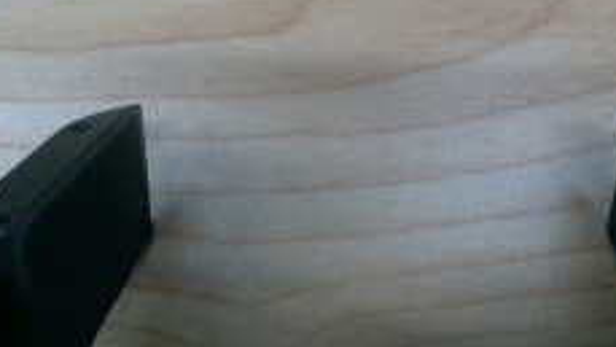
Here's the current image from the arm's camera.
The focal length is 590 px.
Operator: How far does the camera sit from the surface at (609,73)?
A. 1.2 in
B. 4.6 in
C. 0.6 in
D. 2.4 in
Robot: B.
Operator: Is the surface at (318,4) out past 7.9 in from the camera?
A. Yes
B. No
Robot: B.
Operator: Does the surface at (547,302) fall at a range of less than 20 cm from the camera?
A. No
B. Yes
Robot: B.
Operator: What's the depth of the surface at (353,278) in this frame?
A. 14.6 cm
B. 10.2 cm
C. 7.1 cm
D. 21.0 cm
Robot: B.
